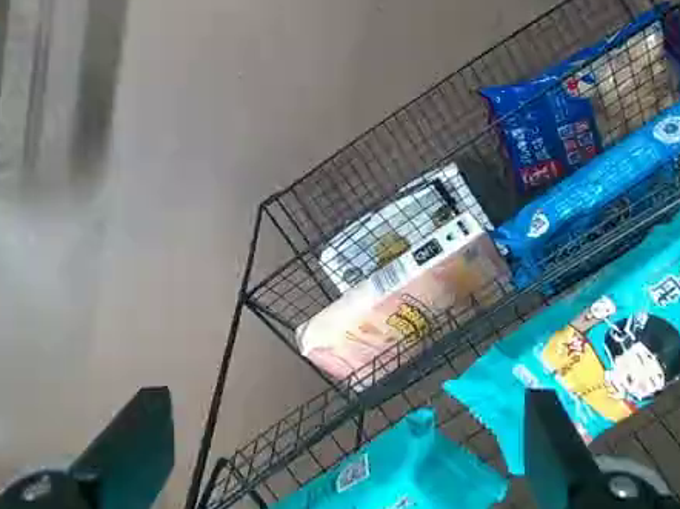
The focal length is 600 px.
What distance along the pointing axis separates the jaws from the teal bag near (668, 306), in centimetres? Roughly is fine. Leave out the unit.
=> 7
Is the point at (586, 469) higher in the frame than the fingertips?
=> no
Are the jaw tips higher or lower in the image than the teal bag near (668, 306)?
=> lower
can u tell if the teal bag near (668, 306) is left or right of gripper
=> right
